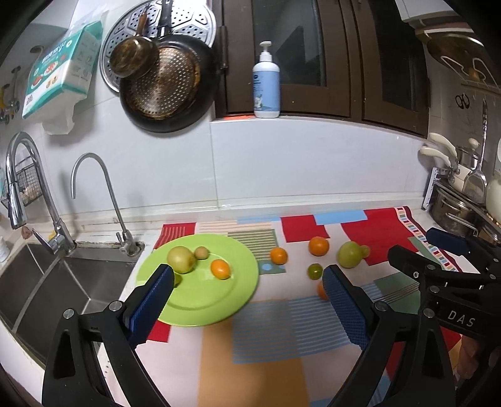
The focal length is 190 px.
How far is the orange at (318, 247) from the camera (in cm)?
37.0
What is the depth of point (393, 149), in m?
0.414
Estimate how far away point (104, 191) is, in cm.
42.7
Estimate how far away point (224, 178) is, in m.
0.440
